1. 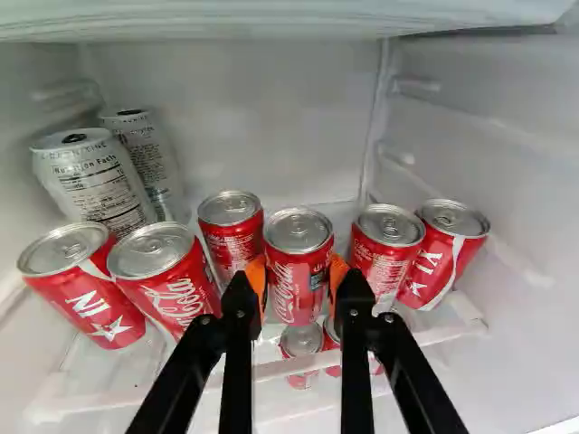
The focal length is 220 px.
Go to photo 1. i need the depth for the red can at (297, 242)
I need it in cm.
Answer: Approximately 14.7 cm
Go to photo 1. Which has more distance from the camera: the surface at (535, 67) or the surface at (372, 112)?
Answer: The surface at (372, 112)
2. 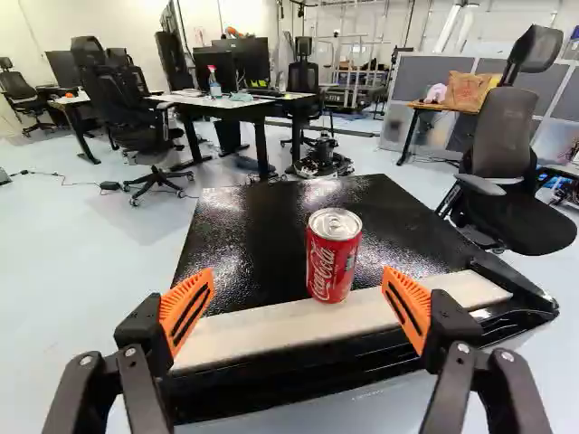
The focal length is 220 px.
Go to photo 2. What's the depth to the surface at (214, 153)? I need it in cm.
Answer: Approximately 310.8 cm
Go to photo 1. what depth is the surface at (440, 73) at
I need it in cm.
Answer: Approximately 22.4 cm
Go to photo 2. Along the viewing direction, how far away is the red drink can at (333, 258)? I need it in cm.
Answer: Approximately 21.3 cm
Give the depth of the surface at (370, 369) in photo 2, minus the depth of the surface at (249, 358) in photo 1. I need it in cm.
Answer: 11.9 cm
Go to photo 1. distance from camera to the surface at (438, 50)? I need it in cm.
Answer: Approximately 22.2 cm
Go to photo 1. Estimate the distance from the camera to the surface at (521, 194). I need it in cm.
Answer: Approximately 16.6 cm
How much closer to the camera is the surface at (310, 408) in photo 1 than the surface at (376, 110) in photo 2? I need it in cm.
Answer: 512.4 cm
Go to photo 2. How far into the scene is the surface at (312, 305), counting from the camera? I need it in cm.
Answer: Approximately 25.7 cm
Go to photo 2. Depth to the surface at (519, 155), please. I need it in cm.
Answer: Approximately 114.6 cm
